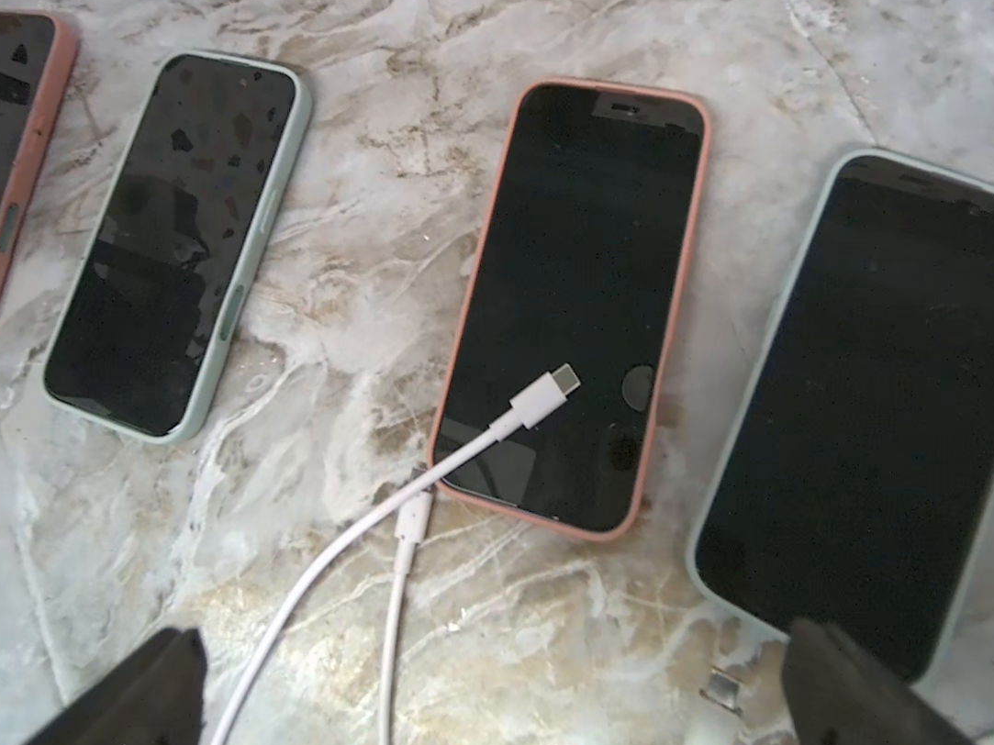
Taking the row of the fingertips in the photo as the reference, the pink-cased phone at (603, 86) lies above it.
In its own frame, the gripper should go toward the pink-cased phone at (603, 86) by 4cm right and 5cm up.
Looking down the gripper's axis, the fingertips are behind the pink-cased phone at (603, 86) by 18cm.
